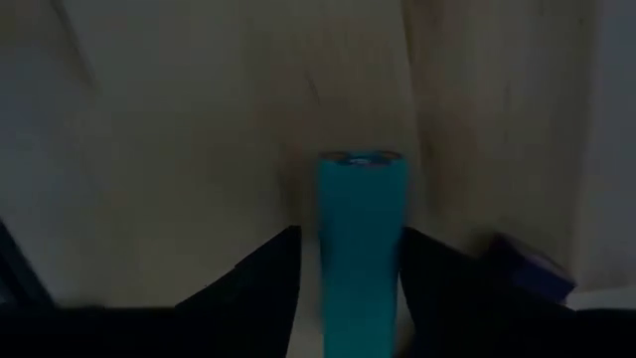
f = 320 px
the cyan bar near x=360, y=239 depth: 9.2 cm.
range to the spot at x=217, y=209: 10.8 cm.
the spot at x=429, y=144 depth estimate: 9.7 cm.
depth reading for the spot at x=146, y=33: 8.9 cm.
